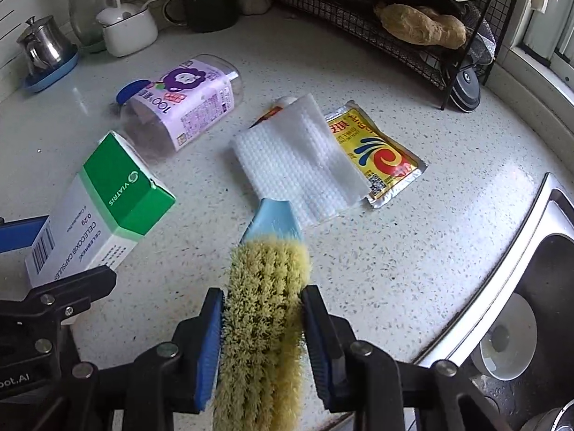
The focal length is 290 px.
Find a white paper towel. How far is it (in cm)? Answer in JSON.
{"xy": [290, 156], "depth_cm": 20.8}
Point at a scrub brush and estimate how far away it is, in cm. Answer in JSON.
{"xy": [257, 400], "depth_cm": 9.2}
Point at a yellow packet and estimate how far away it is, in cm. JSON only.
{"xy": [387, 164], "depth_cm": 21.3}
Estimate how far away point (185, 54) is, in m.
0.332
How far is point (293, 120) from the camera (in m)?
0.201
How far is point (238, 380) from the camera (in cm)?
9.7
